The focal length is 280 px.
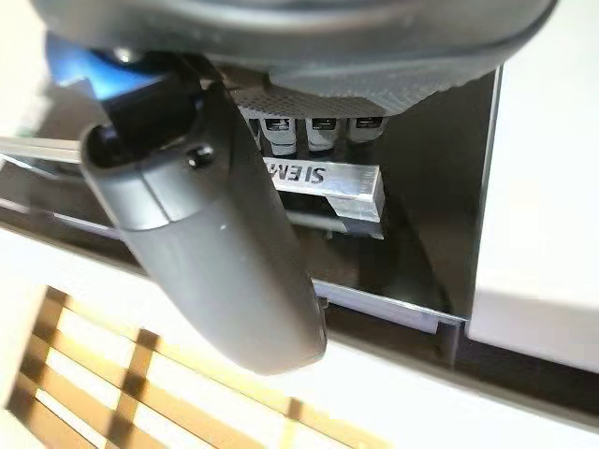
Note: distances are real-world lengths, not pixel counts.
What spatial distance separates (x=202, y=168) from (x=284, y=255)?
1.18 inches

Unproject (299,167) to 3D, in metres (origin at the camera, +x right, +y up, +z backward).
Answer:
(0.000, 0.039, -0.169)

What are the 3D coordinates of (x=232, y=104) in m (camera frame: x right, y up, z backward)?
(-0.014, 0.028, -0.060)

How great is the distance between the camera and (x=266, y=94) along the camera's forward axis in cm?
6.9

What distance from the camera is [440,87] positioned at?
61 mm

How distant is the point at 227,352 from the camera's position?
3.12 inches

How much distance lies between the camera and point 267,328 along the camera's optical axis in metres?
0.075

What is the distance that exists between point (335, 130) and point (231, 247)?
116mm

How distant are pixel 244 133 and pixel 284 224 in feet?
0.079

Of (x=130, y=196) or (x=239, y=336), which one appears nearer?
(x=130, y=196)

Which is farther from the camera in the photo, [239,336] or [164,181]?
[239,336]

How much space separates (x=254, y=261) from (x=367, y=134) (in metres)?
0.106

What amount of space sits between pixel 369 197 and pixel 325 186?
2.7cm

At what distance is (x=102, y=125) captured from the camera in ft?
0.182

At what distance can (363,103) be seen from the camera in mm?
82

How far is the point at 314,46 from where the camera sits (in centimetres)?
4.4

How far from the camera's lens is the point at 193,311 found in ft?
0.220

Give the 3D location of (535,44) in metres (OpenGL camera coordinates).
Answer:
(0.204, 0.164, -0.242)

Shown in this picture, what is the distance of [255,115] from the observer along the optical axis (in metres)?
0.113

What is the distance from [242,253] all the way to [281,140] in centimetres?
11.9
